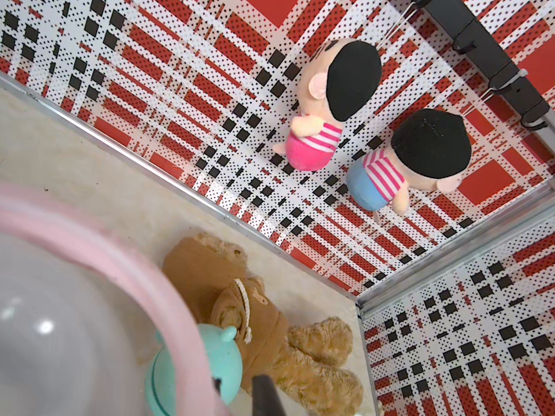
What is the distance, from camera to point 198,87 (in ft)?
1.777

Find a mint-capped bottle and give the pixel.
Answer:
(218, 362)

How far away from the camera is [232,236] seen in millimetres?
663

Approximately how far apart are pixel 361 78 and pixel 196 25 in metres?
0.251

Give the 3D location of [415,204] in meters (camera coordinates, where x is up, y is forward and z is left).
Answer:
(0.005, 0.683, -0.264)

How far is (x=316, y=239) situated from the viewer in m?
0.746

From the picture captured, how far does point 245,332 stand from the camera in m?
0.383

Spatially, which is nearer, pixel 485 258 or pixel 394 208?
pixel 394 208

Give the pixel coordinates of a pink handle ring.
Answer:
[117,257]

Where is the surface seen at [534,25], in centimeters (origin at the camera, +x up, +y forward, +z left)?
(22.5, 49.4, -33.6)

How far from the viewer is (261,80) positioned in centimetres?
53.5

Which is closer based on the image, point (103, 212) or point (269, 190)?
point (103, 212)

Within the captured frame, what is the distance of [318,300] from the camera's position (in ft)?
2.420

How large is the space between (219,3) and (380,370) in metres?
0.732

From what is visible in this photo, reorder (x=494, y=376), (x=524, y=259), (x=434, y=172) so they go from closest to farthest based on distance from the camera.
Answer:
(x=434, y=172)
(x=494, y=376)
(x=524, y=259)

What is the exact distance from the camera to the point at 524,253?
25.40 inches

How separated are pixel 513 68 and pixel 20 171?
2.277 ft

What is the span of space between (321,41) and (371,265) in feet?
1.585

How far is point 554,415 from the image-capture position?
512 mm
